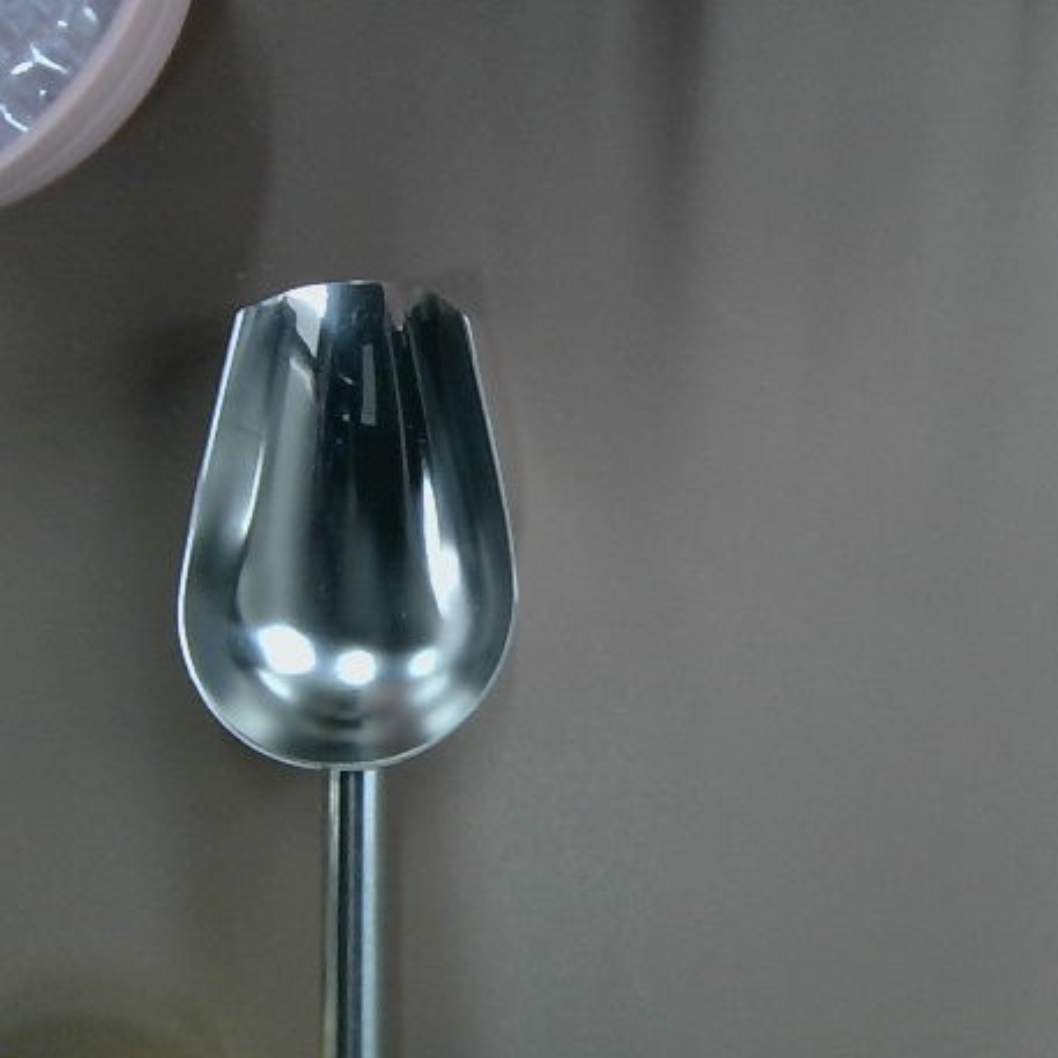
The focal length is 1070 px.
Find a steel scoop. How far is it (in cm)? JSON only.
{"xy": [348, 572], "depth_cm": 31.9}
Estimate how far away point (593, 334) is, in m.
0.347
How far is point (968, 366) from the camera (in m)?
0.354
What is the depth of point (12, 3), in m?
0.274
